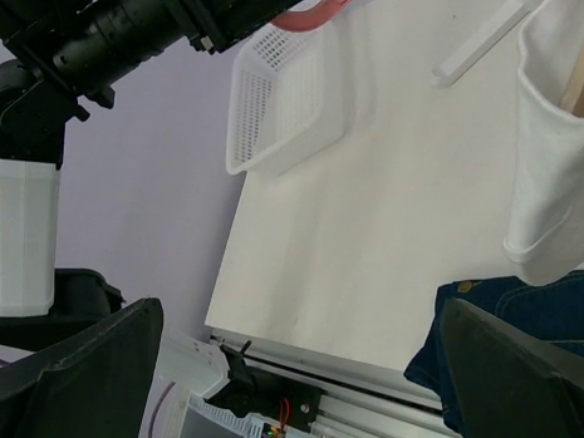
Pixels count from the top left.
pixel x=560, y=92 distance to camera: 20.5 cm
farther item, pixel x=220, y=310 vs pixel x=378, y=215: pixel x=220, y=310
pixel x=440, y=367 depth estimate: 57.2 cm
